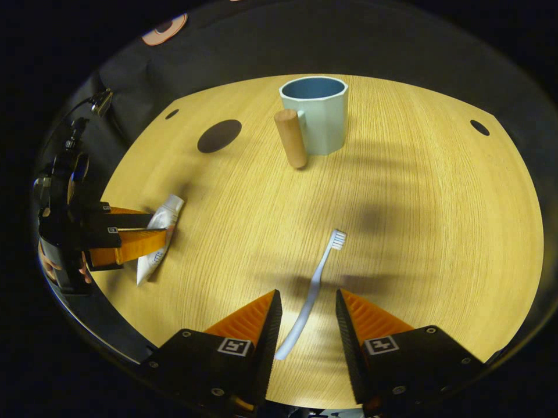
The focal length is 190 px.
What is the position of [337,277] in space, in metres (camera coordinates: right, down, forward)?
(0.060, 0.083, 0.177)

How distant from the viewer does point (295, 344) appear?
0.156 metres

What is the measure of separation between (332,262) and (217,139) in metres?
0.313

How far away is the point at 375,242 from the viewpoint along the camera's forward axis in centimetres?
18.0

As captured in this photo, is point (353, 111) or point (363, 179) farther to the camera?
point (353, 111)

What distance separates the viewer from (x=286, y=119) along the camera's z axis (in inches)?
6.27

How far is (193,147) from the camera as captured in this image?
340 mm

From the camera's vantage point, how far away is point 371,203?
7.86 inches

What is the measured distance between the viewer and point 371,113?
26.3 centimetres

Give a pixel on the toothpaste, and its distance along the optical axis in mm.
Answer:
(166, 213), 240 mm

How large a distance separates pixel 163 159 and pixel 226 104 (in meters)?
0.218

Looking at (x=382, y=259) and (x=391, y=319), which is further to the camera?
(x=382, y=259)

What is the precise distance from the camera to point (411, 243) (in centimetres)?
16.6

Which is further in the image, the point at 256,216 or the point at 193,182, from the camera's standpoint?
the point at 193,182

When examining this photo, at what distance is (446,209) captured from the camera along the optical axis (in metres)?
0.166

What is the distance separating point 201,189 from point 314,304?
24.2 centimetres

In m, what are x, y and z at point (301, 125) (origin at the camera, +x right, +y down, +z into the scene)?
(0.023, -0.108, 0.191)

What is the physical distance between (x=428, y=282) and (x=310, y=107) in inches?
10.19
